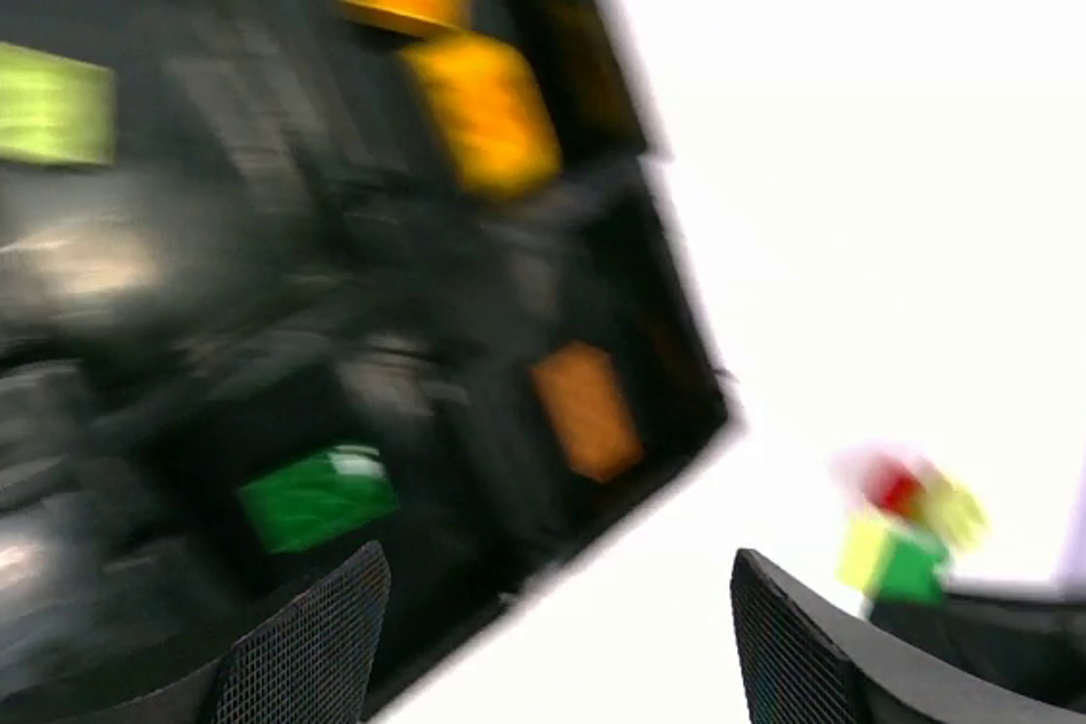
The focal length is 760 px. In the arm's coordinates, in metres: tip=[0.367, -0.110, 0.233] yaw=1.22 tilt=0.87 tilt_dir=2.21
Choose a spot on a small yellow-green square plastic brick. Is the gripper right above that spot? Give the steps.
Small yellow-green square plastic brick: at (41, 106)
Going straight down, the gripper lands at: (303, 428)
Gap right in the picture ≈ -0.083 m
Gap up in the picture ≈ 0.116 m
Picture right, in the arm's axes = (cos(yaw), sin(yaw)) = (cos(1.22), sin(1.22)) = (0.344, 0.939)
Picture up, in the arm's axes = (-sin(yaw), cos(yaw)) = (-0.939, 0.344)
Move = gap right × picture right + gap up × picture up = -0.083 × (0.344, 0.939) + 0.116 × (-0.939, 0.344) = (-0.137, -0.038) m
Target = tip + move = (0.367, -0.110) + (-0.137, -0.038) = (0.230, -0.148) m
Length of the move = √((-0.137)² + (-0.038)²) = 0.142 m
Lined up (within 0.02 m)? 0.142 ≥ 0.02, so no
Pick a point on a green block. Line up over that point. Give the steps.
Green block: at (332, 491)
Going straight down, the gripper lands at: (303, 428)
Gap right in the picture ≈ 0.006 m
Gap up in the picture ≈ -0.025 m
Picture right, in the arm's axes = (cos(yaw), sin(yaw)) = (cos(1.22), sin(1.22)) = (0.344, 0.939)
Picture up, in the arm's axes = (-sin(yaw), cos(yaw)) = (-0.939, 0.344)
Move = gap right × picture right + gap up × picture up = 0.006 × (0.344, 0.939) + (-0.025) × (-0.939, 0.344) = (0.026, -0.003) m
Target = tip + move = (0.367, -0.110) + (0.026, -0.003) = (0.393, -0.113) m
Length of the move = √(0.026² + (-0.003)²) = 0.026 m
Lined up before moving (within 0.02 m)? 0.026 ≥ 0.02, so no
